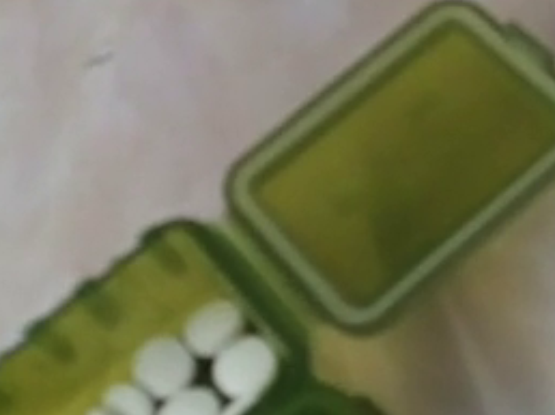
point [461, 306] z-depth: 0.139 m
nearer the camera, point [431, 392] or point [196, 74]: point [431, 392]
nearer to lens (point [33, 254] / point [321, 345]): point [321, 345]
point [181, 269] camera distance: 0.134 m
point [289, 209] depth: 0.131 m
